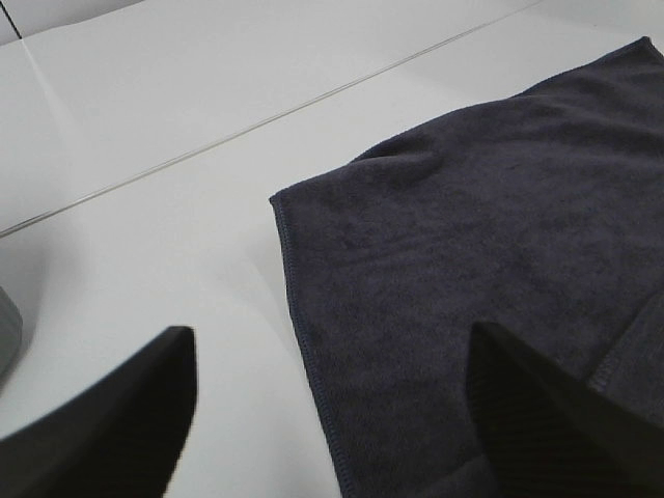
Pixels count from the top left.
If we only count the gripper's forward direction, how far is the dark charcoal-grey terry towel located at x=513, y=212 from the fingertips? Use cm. 18.4
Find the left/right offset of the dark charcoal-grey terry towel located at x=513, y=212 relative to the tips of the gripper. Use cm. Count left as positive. -11.1
